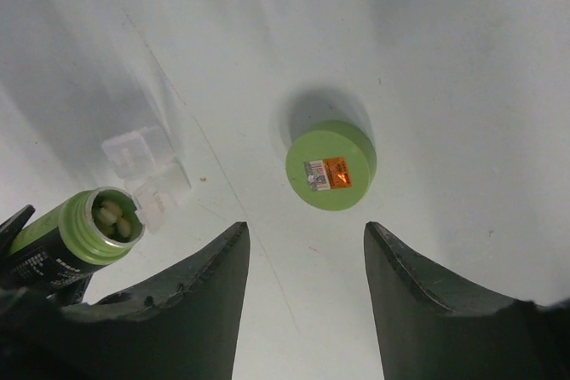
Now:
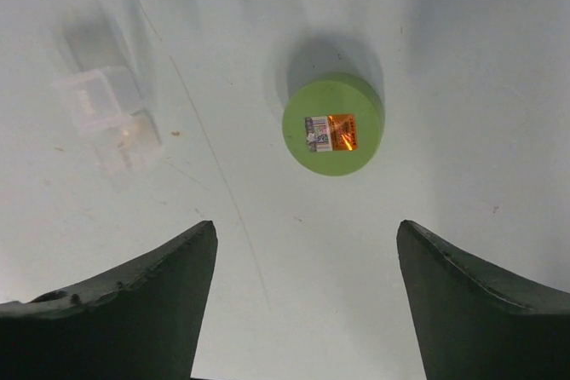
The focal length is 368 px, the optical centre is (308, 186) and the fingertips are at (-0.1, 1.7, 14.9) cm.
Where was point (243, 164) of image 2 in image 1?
[260, 202]
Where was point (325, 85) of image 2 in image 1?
[316, 134]
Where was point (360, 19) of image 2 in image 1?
[344, 74]
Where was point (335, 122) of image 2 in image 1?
[330, 165]
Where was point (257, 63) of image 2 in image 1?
[263, 117]
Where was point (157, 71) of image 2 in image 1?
[183, 128]
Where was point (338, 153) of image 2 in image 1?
[336, 191]
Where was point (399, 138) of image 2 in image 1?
[391, 173]
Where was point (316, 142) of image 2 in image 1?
[316, 182]
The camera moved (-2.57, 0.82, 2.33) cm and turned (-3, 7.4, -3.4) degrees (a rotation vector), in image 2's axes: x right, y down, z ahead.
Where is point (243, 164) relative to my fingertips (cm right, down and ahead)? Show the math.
In image 1: (260, 202)
Lens distortion: small
Without the rotation = (260, 202) rotated by (3, -7.4, 3.4) degrees = (210, 178)
Parallax in x = 210 - 243 = -33 px
Pixels from centre = 210 - 308 = -98 px
Depth = (focal length * move right - pixels from centre * move ahead) / parallax = (368 * (-2.57) - (-98) * 2.33) / (-33) = (-945.76 - (-228.34)) / (-33) = -717.42 / (-33) = 21.7 cm
Right of the camera = (x - centre x) * depth / focal length = (243 - 308) * 21.7 / 368 = -3.8 cm
Down from the camera = (y - centre y) * depth / focal length = (164 - 186) * 21.7 / 368 = -1.3 cm
From the fingertips = (right, down, depth) - fingertips = (-3.8, -1.3, 21.7) - (-0.1, 1.7, 14.9) = (-3.7, -3.0, 6.8) cm
Would the fingertips close on that exact spot? no
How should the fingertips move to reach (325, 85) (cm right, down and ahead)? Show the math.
In image 1: (316, 134)
Lens distortion: small
Without the rotation = (316, 134) rotated by (3, -7.4, 3.4) degrees = (272, 113)
Parallax in x = 272 - 325 = -53 px
Pixels from centre = 272 - 308 = -36 px
Depth = (focal length * move right - pixels from centre * move ahead) / parallax = (368 * (-2.57) - (-36) * 2.33) / (-53) = (-945.76 - (-83.88)) / (-53) = -861.88 / (-53) = 16.3 cm
Right of the camera = (x - centre x) * depth / focal length = (325 - 308) * 16.3 / 368 = 0.8 cm
Down from the camera = (y - centre y) * depth / focal length = (85 - 186) * 16.3 / 368 = -4.5 cm
From the fingertips = (right, down, depth) - fingertips = (0.8, -4.5, 16.3) - (-0.1, 1.7, 14.9) = (0.9, -6.2, 1.4) cm
Would the fingertips close on that exact spot? no
